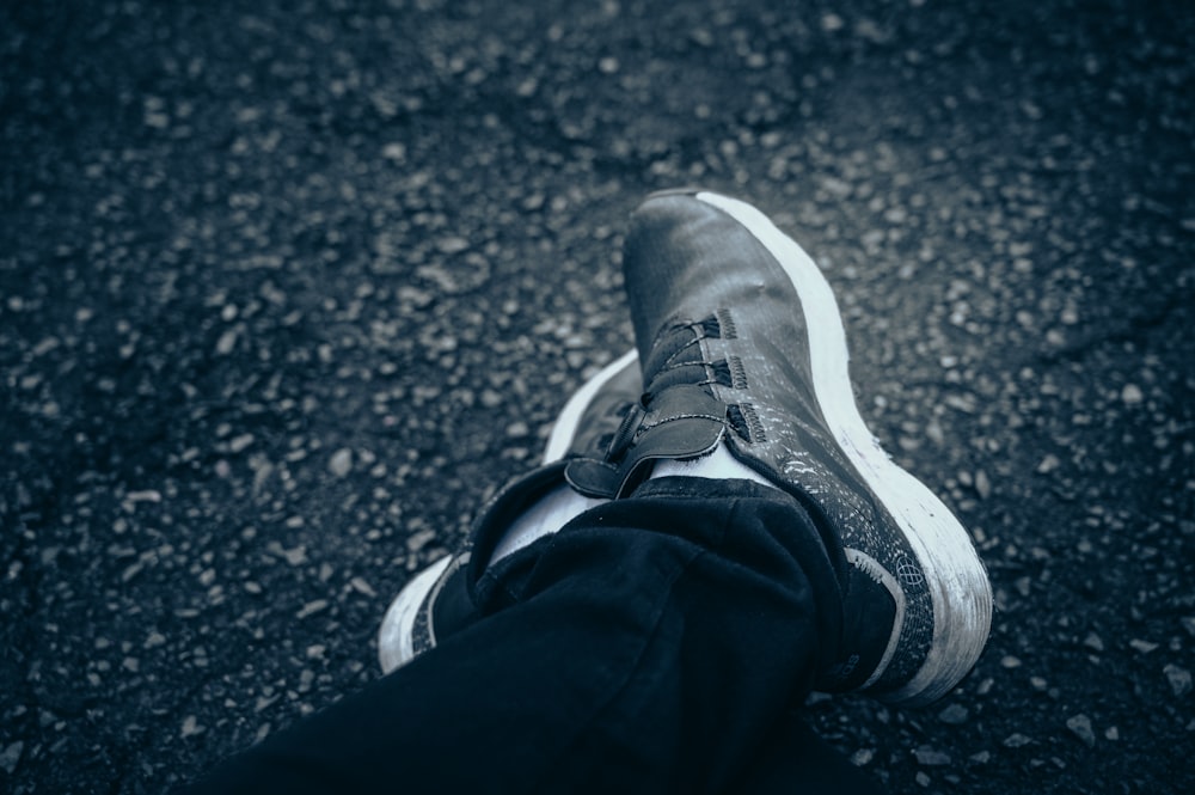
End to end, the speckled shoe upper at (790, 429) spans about 10 inches.
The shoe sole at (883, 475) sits 18 inches from the camera.
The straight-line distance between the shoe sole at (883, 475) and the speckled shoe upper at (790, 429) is 3 inches.
